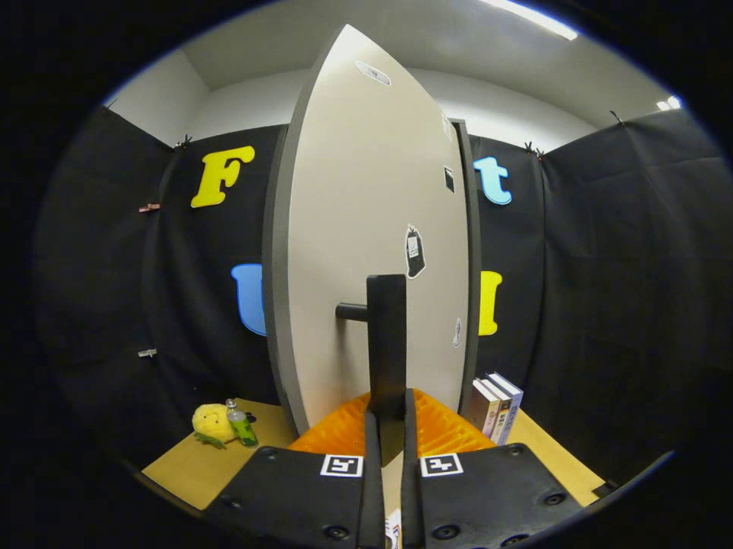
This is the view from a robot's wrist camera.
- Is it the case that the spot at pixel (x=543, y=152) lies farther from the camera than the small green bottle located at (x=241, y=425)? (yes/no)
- yes
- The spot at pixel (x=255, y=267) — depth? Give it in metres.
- 0.806 m
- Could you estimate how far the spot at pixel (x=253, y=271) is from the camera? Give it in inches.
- 31.6 in
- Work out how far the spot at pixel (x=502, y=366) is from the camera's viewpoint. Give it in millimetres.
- 929 mm
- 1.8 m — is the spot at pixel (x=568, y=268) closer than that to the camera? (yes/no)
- yes
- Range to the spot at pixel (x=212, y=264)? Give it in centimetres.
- 82.7 cm
